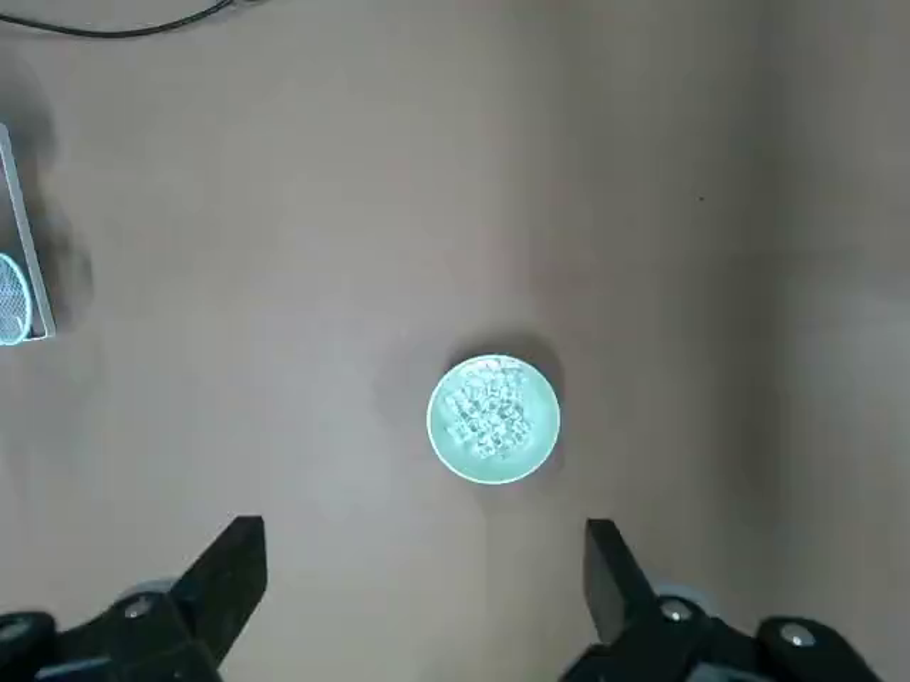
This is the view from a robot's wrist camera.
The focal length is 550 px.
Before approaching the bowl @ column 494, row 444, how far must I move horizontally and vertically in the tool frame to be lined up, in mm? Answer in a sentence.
It's 41 millimeters right and 108 millimeters down in the gripper's frame.
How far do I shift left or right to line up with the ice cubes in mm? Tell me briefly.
About 34 millimeters right, I think.
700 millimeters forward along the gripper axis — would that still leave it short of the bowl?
No.
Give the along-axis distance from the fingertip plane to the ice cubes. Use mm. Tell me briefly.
The ice cubes: 434 millimeters.
